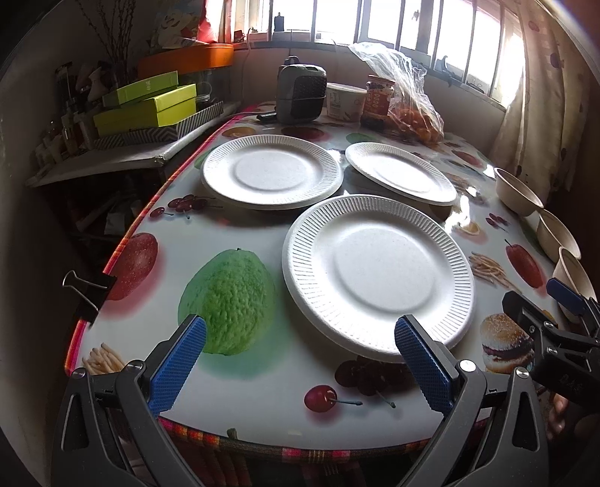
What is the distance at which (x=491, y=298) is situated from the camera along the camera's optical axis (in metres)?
0.17

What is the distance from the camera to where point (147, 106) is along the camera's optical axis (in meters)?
0.33

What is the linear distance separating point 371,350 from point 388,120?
557mm

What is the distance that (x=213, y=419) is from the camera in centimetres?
10.2

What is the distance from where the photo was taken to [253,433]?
10.0cm

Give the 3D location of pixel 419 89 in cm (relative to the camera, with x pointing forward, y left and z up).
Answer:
(46.2, -34.1, 45.5)

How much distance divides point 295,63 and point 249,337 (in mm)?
519

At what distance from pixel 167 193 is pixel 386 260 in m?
0.26

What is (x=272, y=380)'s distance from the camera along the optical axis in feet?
0.41

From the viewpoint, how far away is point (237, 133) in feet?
1.26

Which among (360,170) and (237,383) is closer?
(237,383)

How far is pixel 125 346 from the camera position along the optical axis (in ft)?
0.40

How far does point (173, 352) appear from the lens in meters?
0.07

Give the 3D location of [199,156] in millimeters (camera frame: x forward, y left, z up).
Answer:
(316, 155, 149)

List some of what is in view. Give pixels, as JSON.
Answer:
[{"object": "binder clip", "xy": [87, 290]}]

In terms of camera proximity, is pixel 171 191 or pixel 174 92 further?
pixel 174 92

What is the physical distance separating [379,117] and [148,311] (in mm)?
558

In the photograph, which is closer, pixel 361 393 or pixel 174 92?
pixel 361 393
